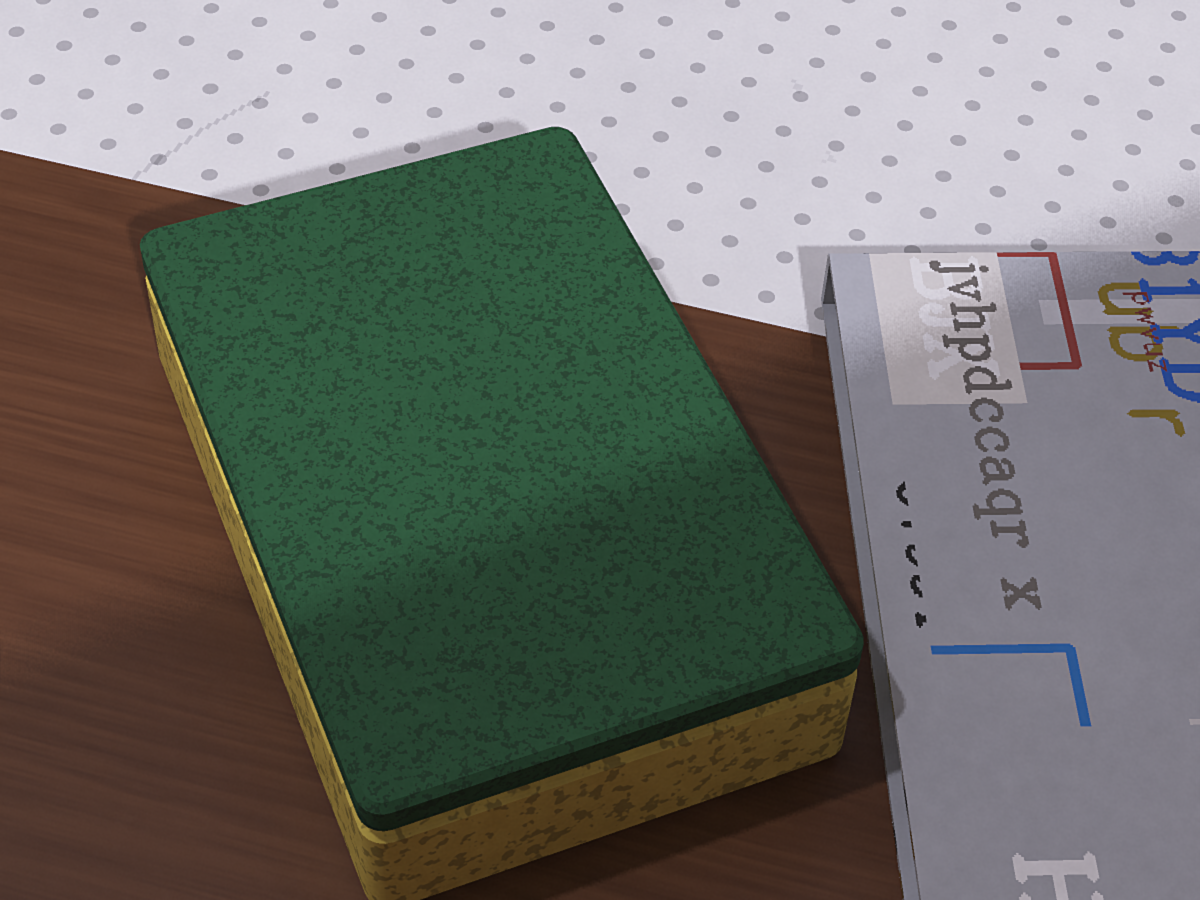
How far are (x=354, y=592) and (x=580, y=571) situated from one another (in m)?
0.029

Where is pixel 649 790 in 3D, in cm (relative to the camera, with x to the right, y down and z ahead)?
(0.6, 4.4, 29.6)

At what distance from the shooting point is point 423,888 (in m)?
0.292

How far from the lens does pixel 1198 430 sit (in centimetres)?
33.5

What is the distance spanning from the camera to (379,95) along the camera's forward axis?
39.2 centimetres

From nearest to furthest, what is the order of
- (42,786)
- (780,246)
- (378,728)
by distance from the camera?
(378,728), (42,786), (780,246)

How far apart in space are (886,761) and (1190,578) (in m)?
0.050

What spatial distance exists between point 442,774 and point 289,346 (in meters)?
0.072

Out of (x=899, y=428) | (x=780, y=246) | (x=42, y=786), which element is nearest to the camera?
(x=42, y=786)

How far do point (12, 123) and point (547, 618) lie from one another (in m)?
0.151

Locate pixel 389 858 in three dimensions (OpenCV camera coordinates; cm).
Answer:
(-2.6, 5.0, 28.3)

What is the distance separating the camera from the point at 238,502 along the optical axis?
304 mm

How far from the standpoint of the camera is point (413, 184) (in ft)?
1.116

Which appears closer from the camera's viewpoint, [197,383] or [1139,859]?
[1139,859]

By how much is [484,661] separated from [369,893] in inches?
1.32

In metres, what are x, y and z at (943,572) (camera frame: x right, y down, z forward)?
(0.047, 0.017, 0.317)

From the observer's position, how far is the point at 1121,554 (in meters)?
0.320

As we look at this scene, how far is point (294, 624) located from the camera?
0.952ft

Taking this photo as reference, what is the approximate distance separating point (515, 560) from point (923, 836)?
63 millimetres

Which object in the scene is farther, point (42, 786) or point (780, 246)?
point (780, 246)

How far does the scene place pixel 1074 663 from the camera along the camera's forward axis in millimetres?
308

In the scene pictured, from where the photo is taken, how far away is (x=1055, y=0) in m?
0.413

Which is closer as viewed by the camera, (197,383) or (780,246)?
(197,383)
